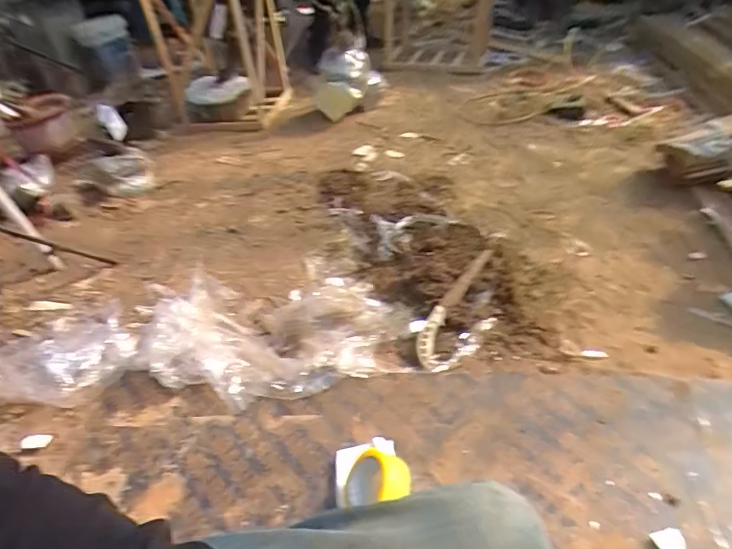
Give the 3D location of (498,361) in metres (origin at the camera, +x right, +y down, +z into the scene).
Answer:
(0.307, 0.201, 1.137)

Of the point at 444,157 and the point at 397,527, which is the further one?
the point at 444,157

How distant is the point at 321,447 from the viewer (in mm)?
931

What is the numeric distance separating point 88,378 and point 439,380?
0.813 m

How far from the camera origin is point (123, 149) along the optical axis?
2.161m

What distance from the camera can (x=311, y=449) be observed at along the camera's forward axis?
932mm

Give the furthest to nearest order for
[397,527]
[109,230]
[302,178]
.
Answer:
[302,178] > [109,230] > [397,527]

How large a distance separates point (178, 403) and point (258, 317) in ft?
0.833

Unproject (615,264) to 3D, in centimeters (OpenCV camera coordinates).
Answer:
(74.4, -2.9, 146.4)

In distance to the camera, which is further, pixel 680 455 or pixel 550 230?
pixel 550 230

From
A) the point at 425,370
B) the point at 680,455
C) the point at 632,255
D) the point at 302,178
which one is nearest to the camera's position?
the point at 680,455

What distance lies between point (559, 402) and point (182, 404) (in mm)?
786

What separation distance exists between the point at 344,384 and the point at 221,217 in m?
0.984

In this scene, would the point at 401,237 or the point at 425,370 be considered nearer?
the point at 425,370

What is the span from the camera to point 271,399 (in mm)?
1029

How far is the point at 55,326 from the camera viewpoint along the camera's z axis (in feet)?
4.308

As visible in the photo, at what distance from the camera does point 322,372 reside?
1063mm

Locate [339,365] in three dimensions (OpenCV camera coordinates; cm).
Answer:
(-5.7, 19.9, 107.0)

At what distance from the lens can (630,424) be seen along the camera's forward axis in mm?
955

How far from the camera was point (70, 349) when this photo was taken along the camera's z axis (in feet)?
3.781

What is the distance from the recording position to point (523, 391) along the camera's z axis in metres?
1.027

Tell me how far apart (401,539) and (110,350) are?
108.7cm

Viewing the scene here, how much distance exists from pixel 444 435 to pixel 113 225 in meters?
1.522
